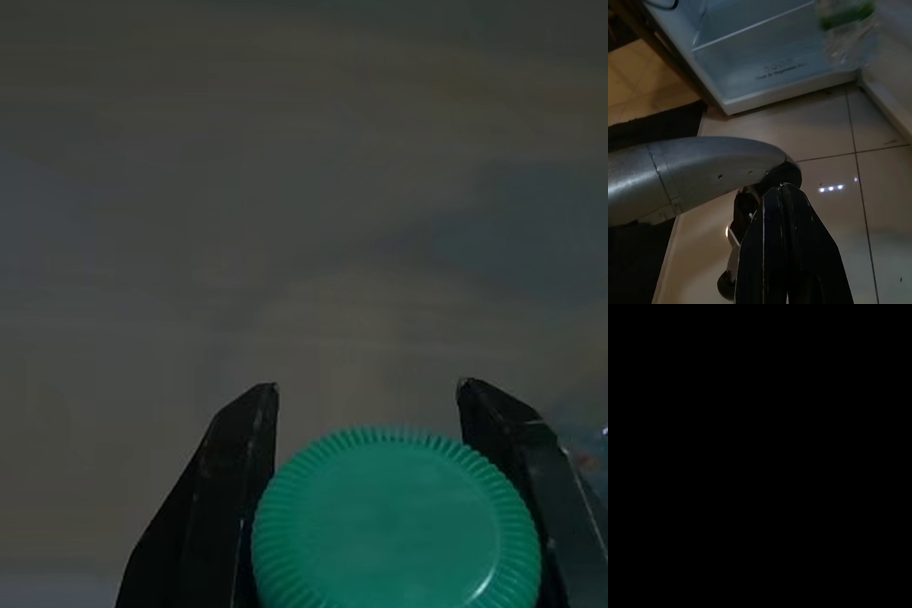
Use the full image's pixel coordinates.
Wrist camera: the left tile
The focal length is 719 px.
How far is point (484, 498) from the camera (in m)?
0.07
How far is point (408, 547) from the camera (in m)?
0.07
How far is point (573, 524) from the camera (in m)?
0.07
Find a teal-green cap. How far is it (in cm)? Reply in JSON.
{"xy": [392, 573], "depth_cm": 6.6}
